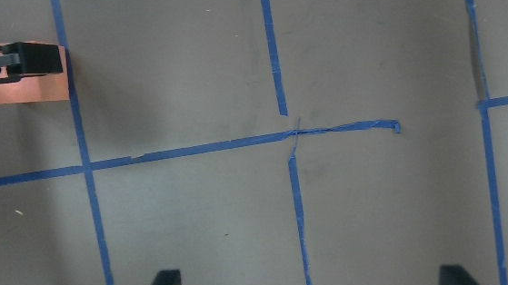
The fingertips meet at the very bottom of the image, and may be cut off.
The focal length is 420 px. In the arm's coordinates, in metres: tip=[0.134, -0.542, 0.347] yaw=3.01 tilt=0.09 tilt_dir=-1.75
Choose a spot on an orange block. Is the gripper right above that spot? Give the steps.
Orange block: pixel (51, 87)
Spot straight below the gripper: (288, 169)
Gap right in the image ≈ -0.264 m
Gap up in the image ≈ 0.101 m
Image right, in the arm's axes = (cos(yaw), sin(yaw)) = (cos(3.01), sin(3.01)) = (-0.991, 0.131)
Image up, in the arm's axes = (-sin(yaw), cos(yaw)) = (-0.131, -0.991)
Move = gap right × image right + gap up × image up = -0.264 × (-0.991, 0.131) + 0.101 × (-0.131, -0.991) = (0.248, -0.135) m
New position = tip + move = (0.134, -0.542) + (0.248, -0.135) = (0.382, -0.677) m
Distance to move = √(0.248² + (-0.135)²) = 0.282 m
Lined up (within 0.02 m)? 0.282 ≥ 0.02, so no
